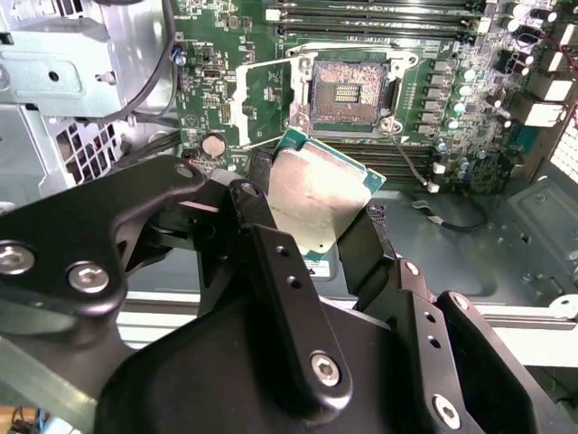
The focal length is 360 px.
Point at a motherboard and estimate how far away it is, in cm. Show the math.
Pixel: (444, 80)
Opposite edges: (179, 96), (566, 96)
Span in pixels = 566 - 179 = 387 px
Actual span ~ 29.9 cm
Distance from the camera = focal length * actual span / span in pixels = 360 * 29.9 / 387 = 27.8 cm
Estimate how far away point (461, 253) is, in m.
0.281
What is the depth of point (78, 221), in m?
0.072
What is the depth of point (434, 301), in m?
0.117
